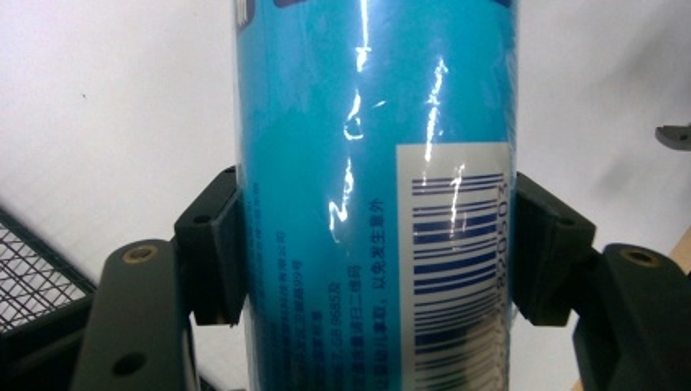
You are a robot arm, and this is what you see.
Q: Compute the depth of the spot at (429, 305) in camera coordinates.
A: 0.070 metres
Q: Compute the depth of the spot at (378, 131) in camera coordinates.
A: 0.065 metres
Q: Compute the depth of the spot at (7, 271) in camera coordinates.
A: 0.223 metres
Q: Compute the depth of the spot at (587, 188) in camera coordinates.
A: 0.231 metres
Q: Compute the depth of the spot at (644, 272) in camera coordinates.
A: 0.068 metres
